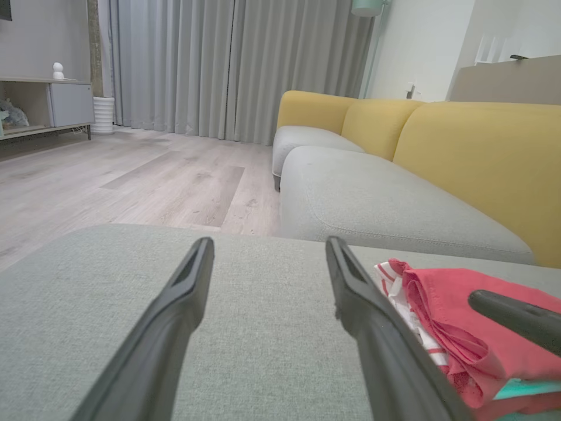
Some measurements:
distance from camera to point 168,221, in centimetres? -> ~125.0 centimetres
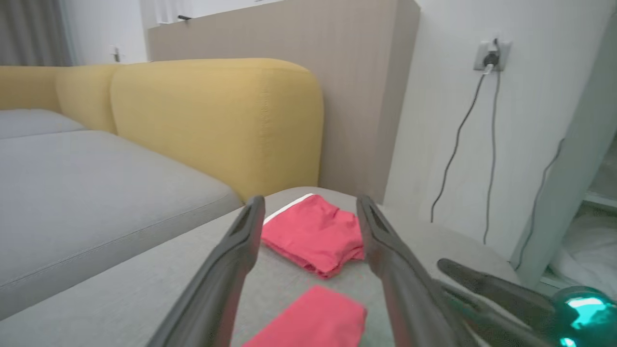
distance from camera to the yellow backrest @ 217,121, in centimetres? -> ~69.1 centimetres
